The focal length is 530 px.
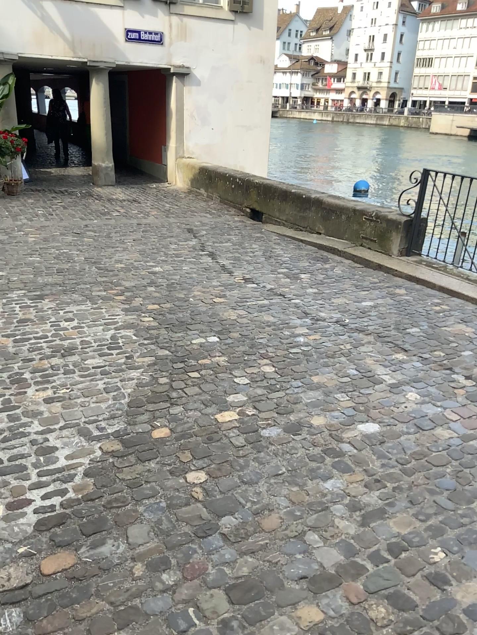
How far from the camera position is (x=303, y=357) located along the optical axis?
12.0 ft

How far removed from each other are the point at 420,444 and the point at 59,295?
3.06 metres

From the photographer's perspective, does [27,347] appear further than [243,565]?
Yes

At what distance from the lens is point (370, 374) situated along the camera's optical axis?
11.4 ft

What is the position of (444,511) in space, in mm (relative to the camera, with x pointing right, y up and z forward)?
(873, -846, 2223)

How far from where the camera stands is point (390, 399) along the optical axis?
3.15 meters

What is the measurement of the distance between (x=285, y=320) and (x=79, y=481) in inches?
94.6

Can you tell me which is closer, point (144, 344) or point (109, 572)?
point (109, 572)

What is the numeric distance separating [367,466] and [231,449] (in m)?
0.65

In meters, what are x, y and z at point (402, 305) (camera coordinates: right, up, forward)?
(1.53, 0.05, 4.89)

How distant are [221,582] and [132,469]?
0.72 metres

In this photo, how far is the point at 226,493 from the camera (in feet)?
7.34

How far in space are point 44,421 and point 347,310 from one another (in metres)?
2.85

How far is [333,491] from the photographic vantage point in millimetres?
2301

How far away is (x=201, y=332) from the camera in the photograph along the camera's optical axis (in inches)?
154

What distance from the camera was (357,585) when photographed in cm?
183

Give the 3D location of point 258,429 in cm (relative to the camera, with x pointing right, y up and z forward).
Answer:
(11, -61, 272)

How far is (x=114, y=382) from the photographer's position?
122 inches

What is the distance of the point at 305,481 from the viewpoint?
2352 millimetres

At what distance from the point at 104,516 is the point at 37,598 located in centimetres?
41

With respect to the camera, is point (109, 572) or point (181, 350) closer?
point (109, 572)
